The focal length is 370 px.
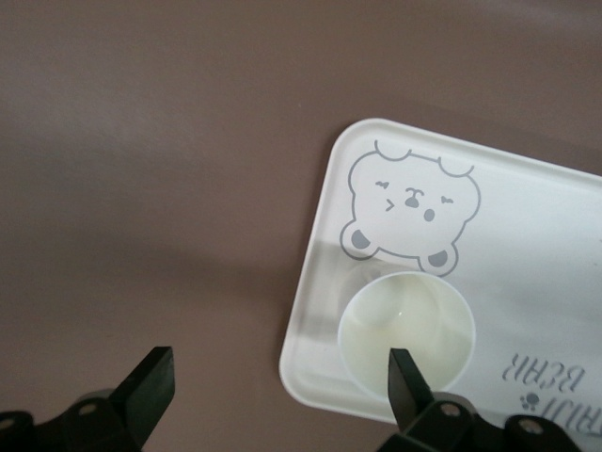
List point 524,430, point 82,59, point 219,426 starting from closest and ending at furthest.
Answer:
point 524,430
point 82,59
point 219,426

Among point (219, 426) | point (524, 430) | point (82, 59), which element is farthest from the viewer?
point (219, 426)

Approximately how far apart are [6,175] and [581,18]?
0.440 m

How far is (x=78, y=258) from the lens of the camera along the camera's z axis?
27.2 cm

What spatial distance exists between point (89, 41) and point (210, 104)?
0.313 ft

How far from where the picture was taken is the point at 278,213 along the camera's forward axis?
0.900 feet

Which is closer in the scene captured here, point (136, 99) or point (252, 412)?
point (136, 99)

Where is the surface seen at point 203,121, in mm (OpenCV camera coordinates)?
(-73, -80, 266)

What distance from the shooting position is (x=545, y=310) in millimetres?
289

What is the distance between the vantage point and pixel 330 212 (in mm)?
271

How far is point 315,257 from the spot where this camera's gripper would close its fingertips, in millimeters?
118

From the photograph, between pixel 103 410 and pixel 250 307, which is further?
pixel 250 307

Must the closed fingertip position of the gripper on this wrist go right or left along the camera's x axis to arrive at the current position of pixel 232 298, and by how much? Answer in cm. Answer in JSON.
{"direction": "left", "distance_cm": 4.4}

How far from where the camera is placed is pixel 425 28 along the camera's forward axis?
0.266 meters

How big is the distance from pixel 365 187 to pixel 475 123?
0.318 ft

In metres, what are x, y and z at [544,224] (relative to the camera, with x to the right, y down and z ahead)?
(0.187, -0.004, 0.282)

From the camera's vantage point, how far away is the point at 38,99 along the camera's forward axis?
0.261 metres

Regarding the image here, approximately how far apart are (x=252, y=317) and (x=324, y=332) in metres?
0.057

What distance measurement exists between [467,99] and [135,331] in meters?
0.308

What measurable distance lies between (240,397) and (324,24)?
0.289 metres

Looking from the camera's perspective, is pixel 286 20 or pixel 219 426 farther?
pixel 219 426

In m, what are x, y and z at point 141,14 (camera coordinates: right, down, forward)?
(-0.116, -0.154, 0.258)

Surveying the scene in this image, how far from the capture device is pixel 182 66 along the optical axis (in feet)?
0.859

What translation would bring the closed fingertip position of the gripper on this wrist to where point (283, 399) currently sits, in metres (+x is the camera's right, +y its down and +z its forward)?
(-0.006, 0.072, 0.124)

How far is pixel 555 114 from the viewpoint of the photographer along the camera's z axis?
275 mm

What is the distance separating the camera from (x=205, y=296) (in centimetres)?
27.8

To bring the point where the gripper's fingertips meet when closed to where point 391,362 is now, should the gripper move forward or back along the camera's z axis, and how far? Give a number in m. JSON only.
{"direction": "back", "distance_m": 0.023}
